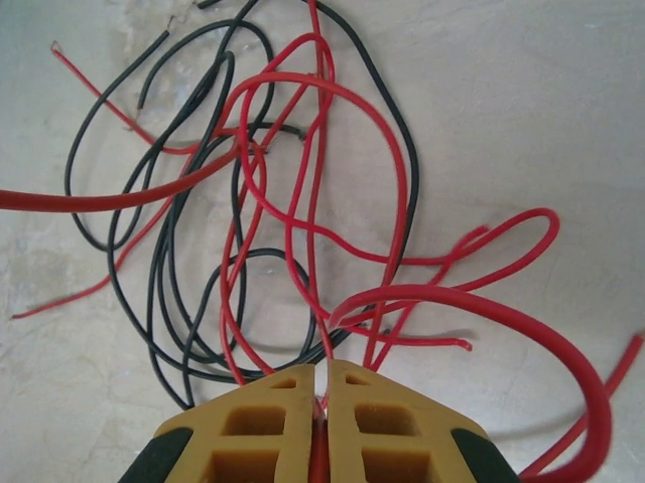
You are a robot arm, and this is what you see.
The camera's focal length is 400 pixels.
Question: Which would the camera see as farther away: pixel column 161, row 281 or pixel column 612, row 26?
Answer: pixel column 161, row 281

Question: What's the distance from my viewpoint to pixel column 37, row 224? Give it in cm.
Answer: 28

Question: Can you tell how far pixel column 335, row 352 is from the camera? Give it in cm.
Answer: 18

